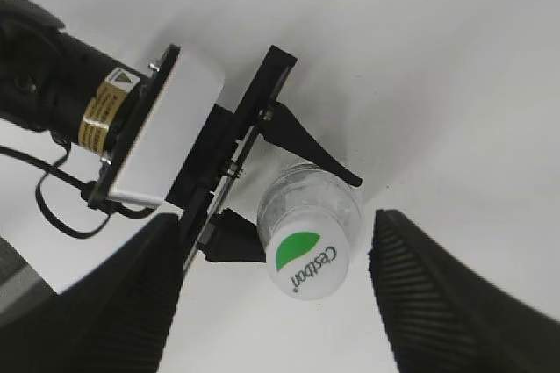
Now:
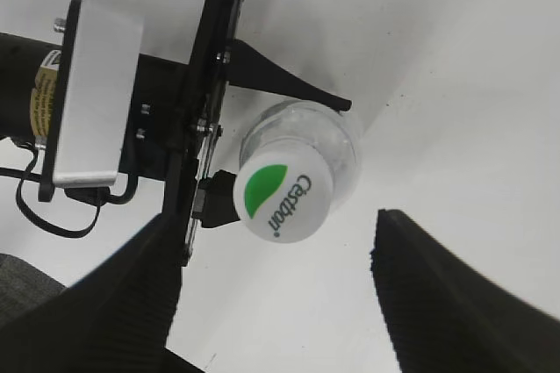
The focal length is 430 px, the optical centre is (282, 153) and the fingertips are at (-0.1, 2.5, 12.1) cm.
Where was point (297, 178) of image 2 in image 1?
[326, 248]
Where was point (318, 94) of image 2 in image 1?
[337, 167]
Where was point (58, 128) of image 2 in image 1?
[126, 151]
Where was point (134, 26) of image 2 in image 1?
[215, 82]
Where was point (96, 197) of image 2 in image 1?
[109, 205]
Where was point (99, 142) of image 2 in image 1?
[158, 170]
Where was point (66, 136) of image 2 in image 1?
[132, 160]
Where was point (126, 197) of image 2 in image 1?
[143, 213]
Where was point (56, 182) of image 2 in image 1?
[111, 196]
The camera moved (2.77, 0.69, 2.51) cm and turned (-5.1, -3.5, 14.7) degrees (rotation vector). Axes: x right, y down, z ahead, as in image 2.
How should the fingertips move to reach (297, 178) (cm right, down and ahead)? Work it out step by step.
In image 1: (326, 248)
Lens distortion: small
Without the rotation = (326, 248) rotated by (5.1, 3.5, -14.7) degrees = (369, 192)
Shift in x = 369 - 297 = 72 px
Pixels from centre = 369 - 282 = 87 px
Depth = (focal length * move right - pixels from centre * move ahead) / shift = (430 * 2.77 - 87 * 2.51) / 72 = (1191.1 - 218.37) / 72 = 972.73 / 72 = 13.5 cm
Right of the camera = (x - centre x) * depth / focal length = (297 - 282) * 13.5 / 430 = 0.5 cm
Down from the camera = (y - centre y) * depth / focal length = (178 - 153) * 13.5 / 430 = 0.8 cm
From the fingertips = (right, down, depth) - fingertips = (0.5, 0.8, 13.5) - (-0.1, 2.5, 12.1) = (0.6, -1.7, 1.4) cm
Is that point where the fingertips would close? no
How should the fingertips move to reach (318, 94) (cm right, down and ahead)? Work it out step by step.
In image 1: (337, 167)
Lens distortion: small
Without the rotation = (337, 167) rotated by (5.1, 3.5, -14.7) degrees = (361, 111)
Shift in x = 361 - 318 = 43 px
Pixels from centre = 361 - 282 = 79 px
Depth = (focal length * move right - pixels from centre * move ahead) / shift = (430 * 2.77 - 79 * 2.51) / 43 = (1191.1 - 198.29) / 43 = 992.81 / 43 = 23.1 cm
Right of the camera = (x - centre x) * depth / focal length = (318 - 282) * 23.1 / 430 = 1.9 cm
Down from the camera = (y - centre y) * depth / focal length = (94 - 153) * 23.1 / 430 = -3.2 cm
From the fingertips = (right, down, depth) - fingertips = (1.9, -3.2, 23.1) - (-0.1, 2.5, 12.1) = (2.0, -5.7, 11.0) cm
Is that point where the fingertips would close? no
